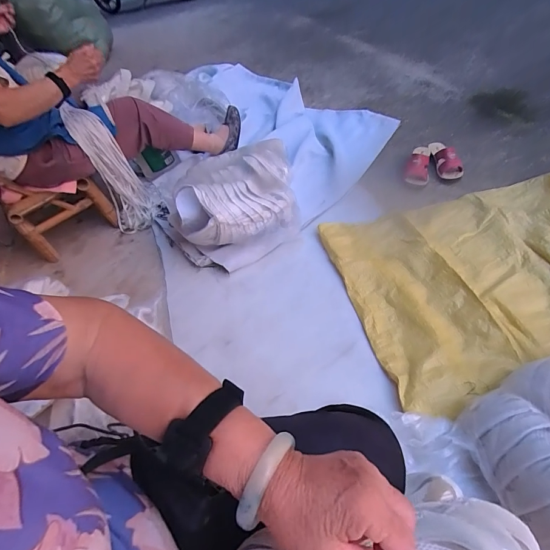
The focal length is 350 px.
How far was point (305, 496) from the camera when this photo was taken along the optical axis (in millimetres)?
224

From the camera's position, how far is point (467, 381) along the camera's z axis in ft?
2.436

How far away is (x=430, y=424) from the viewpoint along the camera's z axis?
2.206 feet

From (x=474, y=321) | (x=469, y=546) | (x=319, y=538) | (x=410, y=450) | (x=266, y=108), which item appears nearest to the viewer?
(x=319, y=538)

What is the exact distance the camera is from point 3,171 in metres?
1.116

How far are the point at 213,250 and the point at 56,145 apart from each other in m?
0.575

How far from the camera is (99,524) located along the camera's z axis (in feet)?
0.720

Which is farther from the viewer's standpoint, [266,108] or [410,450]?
[266,108]

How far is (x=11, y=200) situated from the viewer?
3.756 feet

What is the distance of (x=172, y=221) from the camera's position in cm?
127.3

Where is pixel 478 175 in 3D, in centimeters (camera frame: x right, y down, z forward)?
(74.0, -36.4, 122.6)

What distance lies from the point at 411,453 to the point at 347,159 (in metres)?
1.132

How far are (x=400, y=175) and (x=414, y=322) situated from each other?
2.085 feet

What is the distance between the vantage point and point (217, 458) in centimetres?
24.5

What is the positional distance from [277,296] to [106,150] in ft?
2.583

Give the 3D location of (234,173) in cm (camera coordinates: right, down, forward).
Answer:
(-12.7, -32.4, 109.7)

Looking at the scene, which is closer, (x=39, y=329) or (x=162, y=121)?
(x=39, y=329)

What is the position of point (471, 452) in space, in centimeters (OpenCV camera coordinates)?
(36.6, 33.0, 63.6)

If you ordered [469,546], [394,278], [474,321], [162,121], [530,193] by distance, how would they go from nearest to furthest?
[469,546], [474,321], [394,278], [530,193], [162,121]

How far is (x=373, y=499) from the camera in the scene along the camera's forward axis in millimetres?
219

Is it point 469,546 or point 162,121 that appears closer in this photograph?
point 469,546

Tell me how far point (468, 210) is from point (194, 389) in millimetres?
1137

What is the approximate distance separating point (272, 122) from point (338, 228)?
89.0 centimetres
